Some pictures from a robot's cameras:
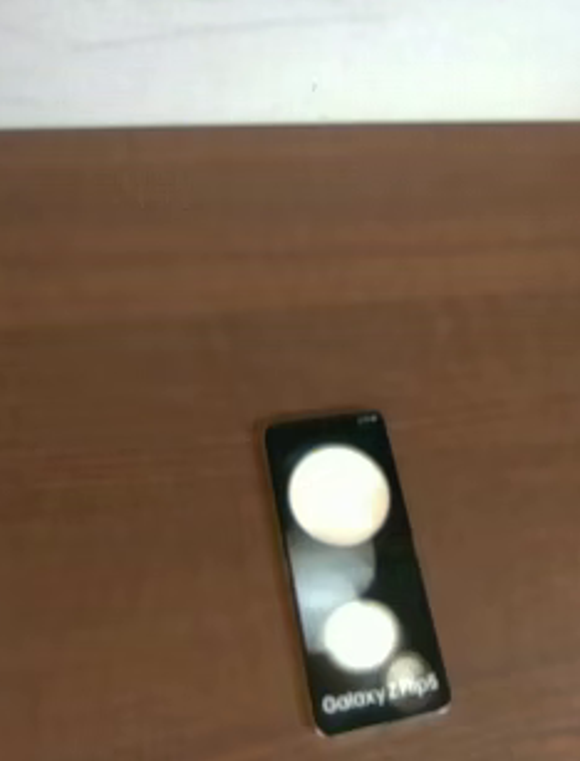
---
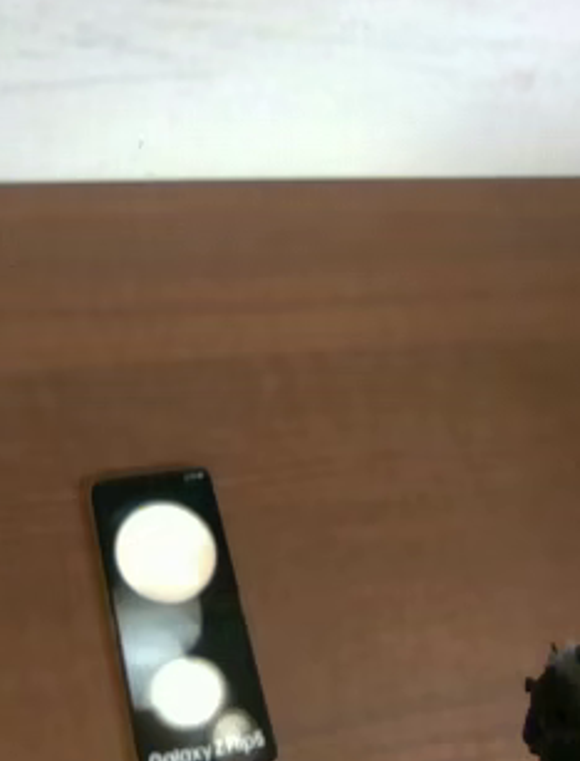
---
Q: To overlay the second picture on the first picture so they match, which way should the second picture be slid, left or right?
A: right
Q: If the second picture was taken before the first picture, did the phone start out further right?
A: no
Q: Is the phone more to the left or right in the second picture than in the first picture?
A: left
